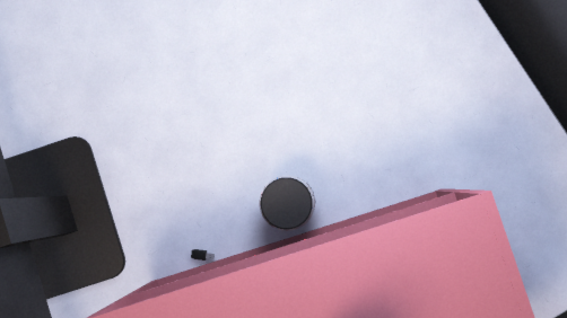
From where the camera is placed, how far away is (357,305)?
2.881 ft

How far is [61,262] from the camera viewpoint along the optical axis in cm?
125.3

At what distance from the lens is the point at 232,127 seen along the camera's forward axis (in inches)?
49.49

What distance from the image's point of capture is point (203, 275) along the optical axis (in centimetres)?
106.4

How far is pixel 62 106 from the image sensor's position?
127.0cm

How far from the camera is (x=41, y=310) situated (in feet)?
3.553

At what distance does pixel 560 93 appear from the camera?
4.265 ft

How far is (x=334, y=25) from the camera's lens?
4.115 ft

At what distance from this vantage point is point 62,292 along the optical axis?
4.106 ft
